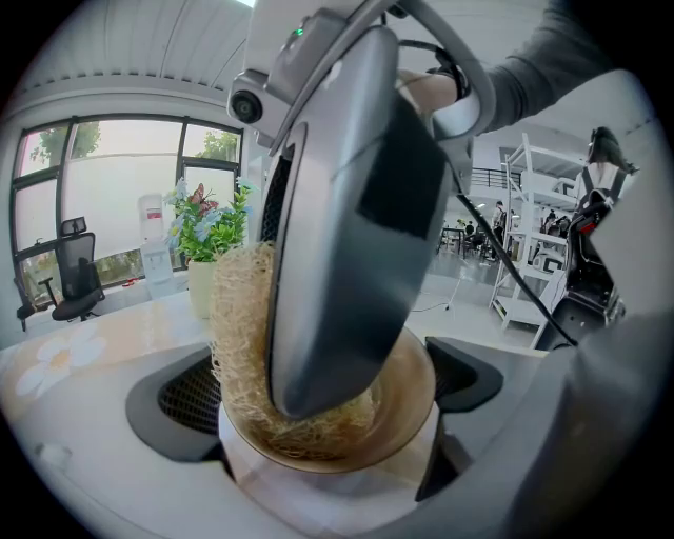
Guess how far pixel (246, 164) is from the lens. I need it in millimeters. 1923 mm, roughly.
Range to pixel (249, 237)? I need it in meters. Estimated at 2.13 m.
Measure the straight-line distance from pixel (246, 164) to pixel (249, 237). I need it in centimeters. Around 108 cm, point to point.
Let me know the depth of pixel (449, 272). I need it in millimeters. Maybe 2100 mm.
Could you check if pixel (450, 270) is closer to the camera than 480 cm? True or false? True.
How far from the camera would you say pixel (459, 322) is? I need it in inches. About 52 in.
